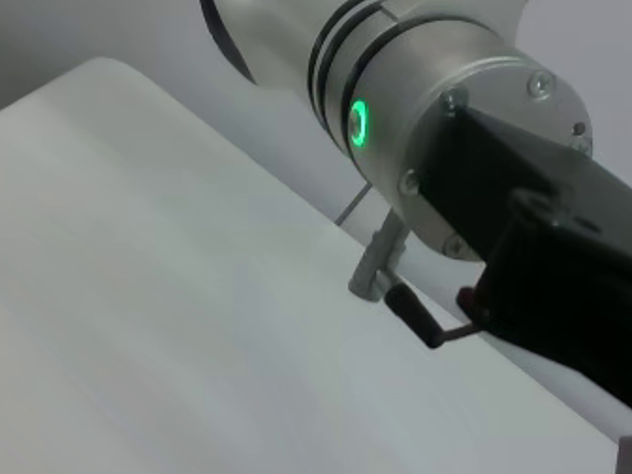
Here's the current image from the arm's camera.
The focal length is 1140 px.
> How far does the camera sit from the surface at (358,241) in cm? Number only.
76.8
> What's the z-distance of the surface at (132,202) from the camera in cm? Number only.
63.7
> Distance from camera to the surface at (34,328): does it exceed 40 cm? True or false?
true
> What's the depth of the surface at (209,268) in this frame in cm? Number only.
63.4
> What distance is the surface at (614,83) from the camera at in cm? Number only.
69.8
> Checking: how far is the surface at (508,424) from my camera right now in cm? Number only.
70.6
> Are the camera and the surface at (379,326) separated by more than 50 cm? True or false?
true
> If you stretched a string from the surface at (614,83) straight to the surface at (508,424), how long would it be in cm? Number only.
22.2
